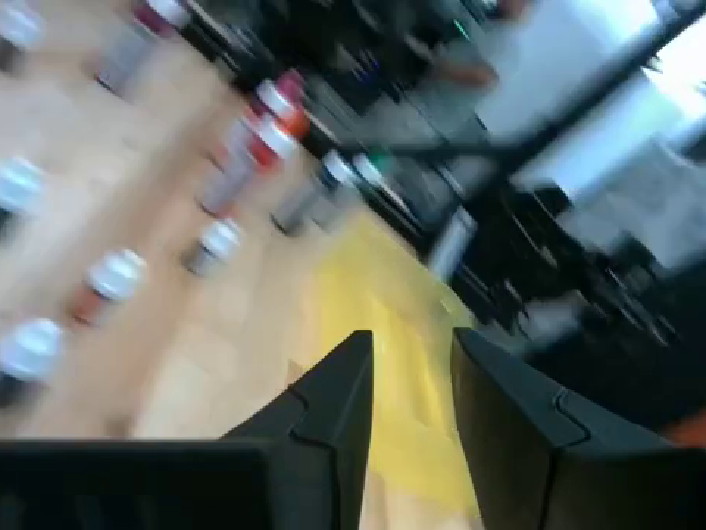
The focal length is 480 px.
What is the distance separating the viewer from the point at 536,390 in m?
0.074

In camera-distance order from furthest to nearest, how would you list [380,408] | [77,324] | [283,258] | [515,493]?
[283,258] > [380,408] > [77,324] > [515,493]

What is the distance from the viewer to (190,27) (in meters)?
0.623

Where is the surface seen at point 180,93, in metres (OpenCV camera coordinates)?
(-0.180, -0.178, 0.503)

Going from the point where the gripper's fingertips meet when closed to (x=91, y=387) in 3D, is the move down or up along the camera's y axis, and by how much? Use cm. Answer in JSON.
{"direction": "down", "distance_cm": 3.8}

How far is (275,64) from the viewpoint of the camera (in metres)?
0.662

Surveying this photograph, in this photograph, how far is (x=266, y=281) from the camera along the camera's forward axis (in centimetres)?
39.9

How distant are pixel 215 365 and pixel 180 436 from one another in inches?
2.21

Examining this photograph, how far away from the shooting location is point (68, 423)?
0.209 meters

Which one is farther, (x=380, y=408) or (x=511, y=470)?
(x=380, y=408)

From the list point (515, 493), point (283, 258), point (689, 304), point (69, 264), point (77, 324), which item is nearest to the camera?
point (515, 493)

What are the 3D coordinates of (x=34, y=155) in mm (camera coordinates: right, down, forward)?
(-193, -67, 296)

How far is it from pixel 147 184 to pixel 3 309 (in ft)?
0.536

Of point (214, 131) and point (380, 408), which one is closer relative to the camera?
point (380, 408)

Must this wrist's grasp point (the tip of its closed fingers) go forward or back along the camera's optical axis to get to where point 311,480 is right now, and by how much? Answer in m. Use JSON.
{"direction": "back", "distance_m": 0.061}

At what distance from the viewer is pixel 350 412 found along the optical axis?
0.070 metres

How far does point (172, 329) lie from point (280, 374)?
0.274ft

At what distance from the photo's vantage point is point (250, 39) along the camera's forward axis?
650 millimetres

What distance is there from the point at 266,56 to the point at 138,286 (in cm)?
47.2

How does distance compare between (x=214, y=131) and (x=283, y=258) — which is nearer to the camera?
(x=283, y=258)

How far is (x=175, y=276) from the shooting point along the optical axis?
1.058 feet

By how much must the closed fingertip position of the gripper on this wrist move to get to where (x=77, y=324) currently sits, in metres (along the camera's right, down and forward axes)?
(-0.154, 0.010, 0.135)

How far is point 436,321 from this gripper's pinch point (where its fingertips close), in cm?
52.6

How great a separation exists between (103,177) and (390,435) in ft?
0.952

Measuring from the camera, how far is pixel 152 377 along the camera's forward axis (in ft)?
0.843

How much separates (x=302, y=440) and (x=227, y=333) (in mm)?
276

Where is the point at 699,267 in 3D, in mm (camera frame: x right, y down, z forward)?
(494, 3, 653)
